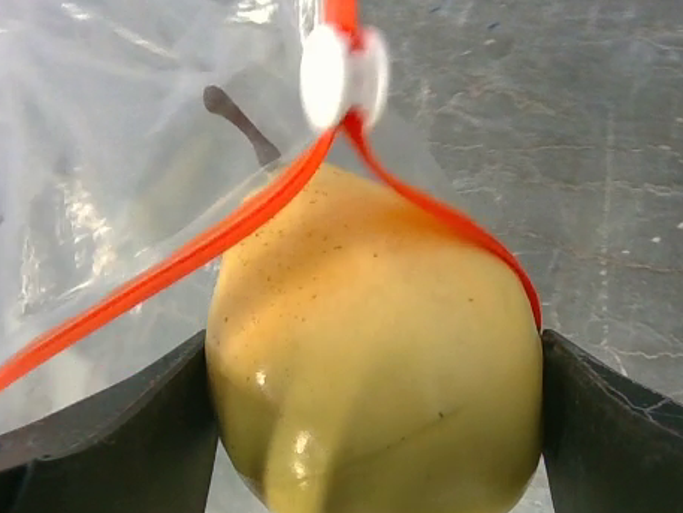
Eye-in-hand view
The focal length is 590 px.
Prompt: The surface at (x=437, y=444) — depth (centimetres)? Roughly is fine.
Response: About 10 centimetres.

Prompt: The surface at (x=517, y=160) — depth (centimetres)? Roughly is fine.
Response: About 26 centimetres.

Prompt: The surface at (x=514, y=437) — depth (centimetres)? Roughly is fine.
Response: About 11 centimetres.

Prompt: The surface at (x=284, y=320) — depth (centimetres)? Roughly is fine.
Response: About 11 centimetres.

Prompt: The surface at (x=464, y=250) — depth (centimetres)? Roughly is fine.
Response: About 11 centimetres.

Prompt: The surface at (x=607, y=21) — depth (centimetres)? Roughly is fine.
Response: About 24 centimetres.

